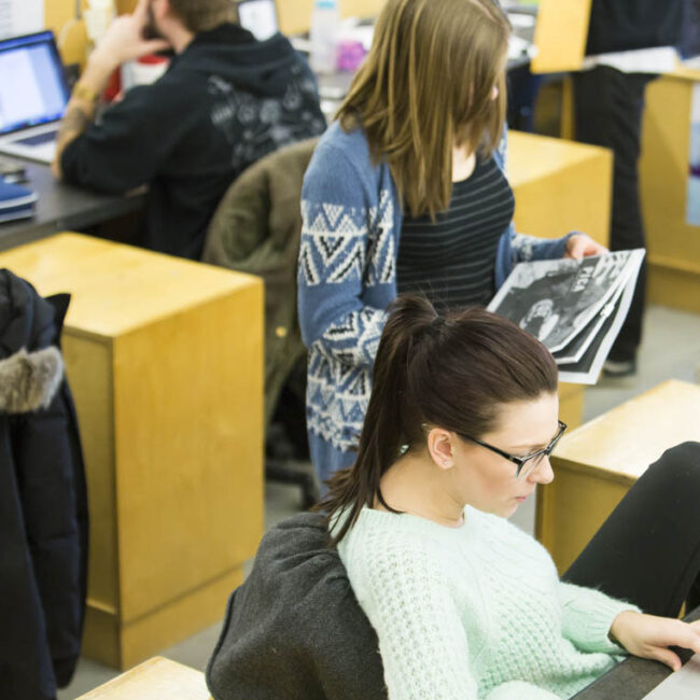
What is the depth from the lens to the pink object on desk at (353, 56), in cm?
461.7
